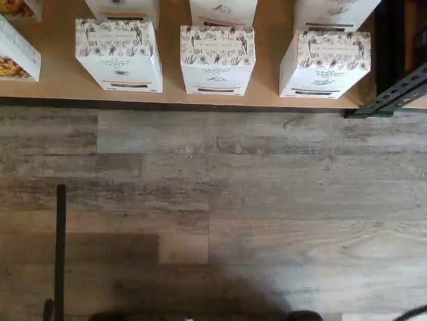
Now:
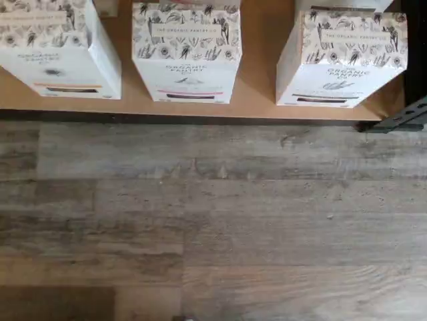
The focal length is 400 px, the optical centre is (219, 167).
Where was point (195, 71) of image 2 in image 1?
[223, 72]
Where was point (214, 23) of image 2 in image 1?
[237, 39]
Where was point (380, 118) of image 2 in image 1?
[358, 106]
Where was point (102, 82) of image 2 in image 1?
[153, 80]
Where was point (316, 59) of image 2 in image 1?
[307, 64]
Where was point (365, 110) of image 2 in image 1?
[347, 100]
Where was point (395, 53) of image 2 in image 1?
[362, 60]
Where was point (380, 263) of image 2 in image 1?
[359, 217]
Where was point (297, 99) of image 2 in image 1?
[295, 92]
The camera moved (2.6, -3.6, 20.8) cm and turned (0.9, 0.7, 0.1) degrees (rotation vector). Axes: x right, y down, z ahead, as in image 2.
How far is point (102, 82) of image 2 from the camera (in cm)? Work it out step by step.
Match in image 1: (153, 80)
Lens distortion: small
With the camera's turn undone = (153, 80) rotated by (-0.9, -0.7, -0.1) degrees = (148, 87)
Disparity in x = 148 - 102 = 46 px
Pixels from centre = 148 - 219 = -71 px
Depth = (focal length * move right - pixels from centre * move ahead) / disparity = (400 * 2.6 - (-71) * 20.8) / 46 = (1040 - (-1476.8)) / 46 = 2516.8 / 46 = 54.7 cm
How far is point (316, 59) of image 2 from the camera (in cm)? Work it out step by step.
Match in image 1: (307, 64)
Lens distortion: small
With the camera's turn undone = (307, 64) rotated by (-0.9, -0.7, -0.1) degrees = (301, 71)
Disparity in x = 301 - 316 = -15 px
Pixels from centre = 301 - 219 = 82 px
Depth = (focal length * move right - pixels from centre * move ahead) / disparity = (400 * 2.6 - 82 * 20.8) / (-15) = (1040 - 1705.6) / (-15) = -665.6 / (-15) = 44.4 cm
